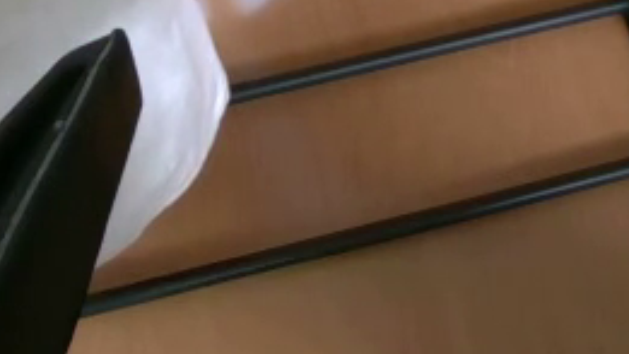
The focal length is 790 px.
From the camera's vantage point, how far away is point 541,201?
2.404 feet

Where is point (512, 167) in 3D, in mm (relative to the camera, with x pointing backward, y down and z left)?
(-750, -10, -191)

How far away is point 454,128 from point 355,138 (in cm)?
9.7

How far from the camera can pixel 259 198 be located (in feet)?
2.499

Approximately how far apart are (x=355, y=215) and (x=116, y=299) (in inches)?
8.96

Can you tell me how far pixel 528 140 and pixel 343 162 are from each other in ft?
0.594

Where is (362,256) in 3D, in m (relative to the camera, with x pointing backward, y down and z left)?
(-0.741, 0.072, -0.046)

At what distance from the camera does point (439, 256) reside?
735 millimetres

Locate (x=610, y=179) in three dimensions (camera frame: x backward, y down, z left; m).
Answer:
(-0.726, 0.002, -0.279)

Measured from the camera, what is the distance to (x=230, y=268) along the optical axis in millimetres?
735

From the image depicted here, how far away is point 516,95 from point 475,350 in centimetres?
24.7

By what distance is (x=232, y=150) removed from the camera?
2.538ft

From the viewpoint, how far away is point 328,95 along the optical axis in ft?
2.563

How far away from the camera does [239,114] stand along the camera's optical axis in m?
0.781

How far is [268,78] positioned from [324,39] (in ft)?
0.246

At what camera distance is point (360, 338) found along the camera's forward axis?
0.724 m

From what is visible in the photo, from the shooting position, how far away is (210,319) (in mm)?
739

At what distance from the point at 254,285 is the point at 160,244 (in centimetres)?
9.7
